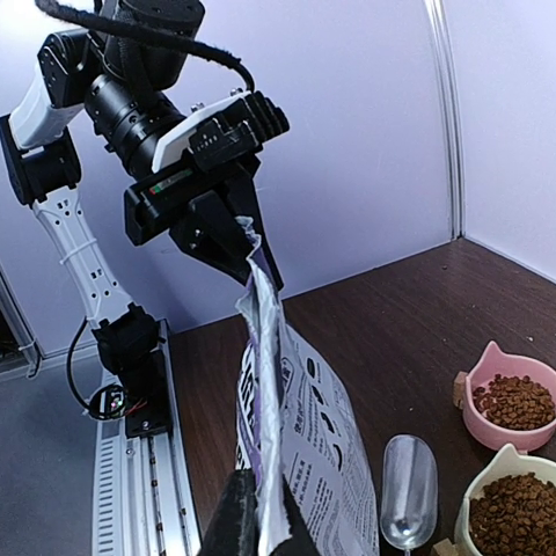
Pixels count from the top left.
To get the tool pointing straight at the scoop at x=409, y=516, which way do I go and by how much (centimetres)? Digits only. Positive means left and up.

[-14.7, -24.2]

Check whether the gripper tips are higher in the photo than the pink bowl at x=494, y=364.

no

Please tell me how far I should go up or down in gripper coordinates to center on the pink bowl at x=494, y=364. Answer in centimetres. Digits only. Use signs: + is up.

-17.9

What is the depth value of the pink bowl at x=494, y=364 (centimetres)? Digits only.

41.3

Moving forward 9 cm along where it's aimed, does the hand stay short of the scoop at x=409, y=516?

yes

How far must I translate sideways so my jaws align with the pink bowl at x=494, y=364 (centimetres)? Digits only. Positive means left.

-29.7

